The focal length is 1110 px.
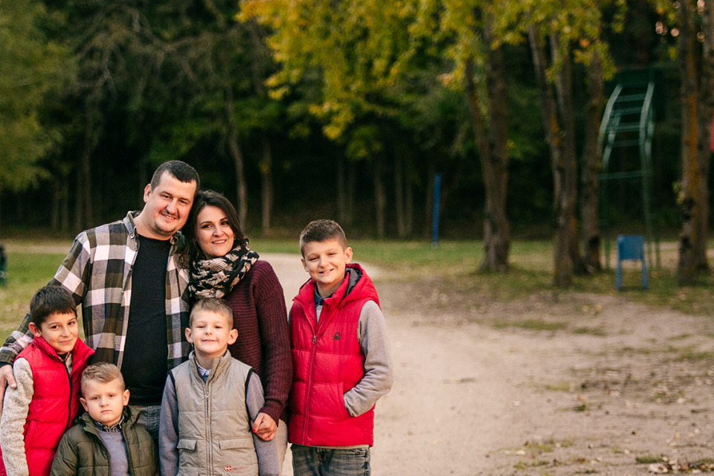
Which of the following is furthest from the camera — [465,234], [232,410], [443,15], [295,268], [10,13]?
[465,234]

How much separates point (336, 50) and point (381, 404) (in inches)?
652

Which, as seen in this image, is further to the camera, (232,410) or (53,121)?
(53,121)

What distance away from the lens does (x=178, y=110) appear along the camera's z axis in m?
53.6

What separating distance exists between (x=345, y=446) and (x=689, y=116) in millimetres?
18083

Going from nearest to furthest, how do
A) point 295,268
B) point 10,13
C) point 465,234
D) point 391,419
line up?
1. point 391,419
2. point 295,268
3. point 10,13
4. point 465,234

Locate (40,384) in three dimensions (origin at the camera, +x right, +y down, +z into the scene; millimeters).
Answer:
(-1326, 611, 4577)

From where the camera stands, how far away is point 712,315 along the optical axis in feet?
56.3

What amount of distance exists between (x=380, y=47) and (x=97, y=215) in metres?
36.2

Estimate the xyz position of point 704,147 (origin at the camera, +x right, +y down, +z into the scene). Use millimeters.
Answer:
(6520, -1684, 21188)

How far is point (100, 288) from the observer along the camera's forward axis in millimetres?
4770

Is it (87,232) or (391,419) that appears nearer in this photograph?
(87,232)

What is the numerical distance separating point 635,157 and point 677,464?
46.6 metres

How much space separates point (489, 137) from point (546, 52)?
43.3 feet

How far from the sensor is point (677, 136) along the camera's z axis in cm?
4701

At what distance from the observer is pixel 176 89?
5188 centimetres

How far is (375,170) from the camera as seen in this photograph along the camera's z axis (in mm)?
52288

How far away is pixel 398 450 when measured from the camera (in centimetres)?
941

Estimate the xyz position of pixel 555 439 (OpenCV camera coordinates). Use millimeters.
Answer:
(1723, 1751, 9628)

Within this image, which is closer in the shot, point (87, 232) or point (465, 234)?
point (87, 232)

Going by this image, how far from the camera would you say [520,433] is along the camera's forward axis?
9.95 meters

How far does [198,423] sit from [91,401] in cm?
46

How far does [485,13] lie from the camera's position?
80.8 ft
